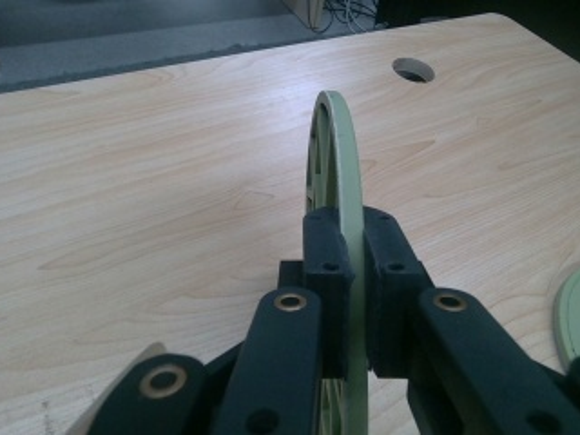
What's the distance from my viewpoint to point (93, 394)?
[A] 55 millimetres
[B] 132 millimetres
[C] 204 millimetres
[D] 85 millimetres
C
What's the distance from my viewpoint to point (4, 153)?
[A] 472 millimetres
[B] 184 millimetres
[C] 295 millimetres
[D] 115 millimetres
C
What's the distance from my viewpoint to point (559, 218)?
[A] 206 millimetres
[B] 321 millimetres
B
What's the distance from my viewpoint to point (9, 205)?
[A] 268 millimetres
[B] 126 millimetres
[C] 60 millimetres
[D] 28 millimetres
A
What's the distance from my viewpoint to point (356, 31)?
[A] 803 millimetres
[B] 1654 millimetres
B
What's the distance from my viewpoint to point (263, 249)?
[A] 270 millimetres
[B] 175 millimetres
A
